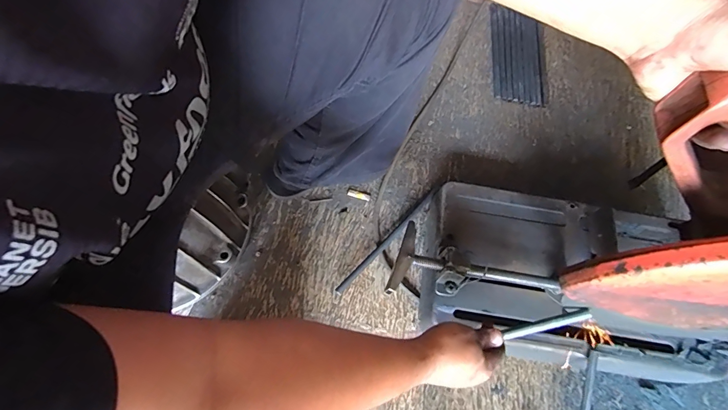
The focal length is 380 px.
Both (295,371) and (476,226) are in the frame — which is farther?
(476,226)

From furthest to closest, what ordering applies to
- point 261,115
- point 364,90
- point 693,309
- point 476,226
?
1. point 476,226
2. point 364,90
3. point 261,115
4. point 693,309

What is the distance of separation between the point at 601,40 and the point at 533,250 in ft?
1.34

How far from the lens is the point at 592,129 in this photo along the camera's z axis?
0.78m

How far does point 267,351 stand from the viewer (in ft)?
0.86

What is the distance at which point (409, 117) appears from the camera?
1.854ft

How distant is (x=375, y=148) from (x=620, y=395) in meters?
0.54

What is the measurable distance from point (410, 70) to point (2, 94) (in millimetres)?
367

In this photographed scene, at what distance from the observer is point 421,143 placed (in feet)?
2.50

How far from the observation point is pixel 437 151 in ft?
2.48

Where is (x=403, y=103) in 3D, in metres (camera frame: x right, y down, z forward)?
(0.053, -0.138, 0.523)

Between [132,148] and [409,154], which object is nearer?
[132,148]

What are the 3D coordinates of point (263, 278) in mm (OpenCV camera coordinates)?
(-167, 121, 637)

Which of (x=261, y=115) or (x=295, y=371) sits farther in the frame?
(x=261, y=115)

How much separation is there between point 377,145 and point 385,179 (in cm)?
13.1

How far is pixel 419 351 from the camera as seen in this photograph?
380mm

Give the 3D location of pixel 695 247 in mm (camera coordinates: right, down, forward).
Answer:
(225, 29, 261)

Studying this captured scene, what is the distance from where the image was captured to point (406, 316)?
2.058 feet

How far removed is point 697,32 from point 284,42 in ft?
0.99

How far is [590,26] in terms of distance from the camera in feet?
0.86

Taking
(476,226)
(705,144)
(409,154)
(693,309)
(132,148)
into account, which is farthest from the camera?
(409,154)

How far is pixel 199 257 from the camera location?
56.7 centimetres

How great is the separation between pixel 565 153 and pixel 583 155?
0.112ft
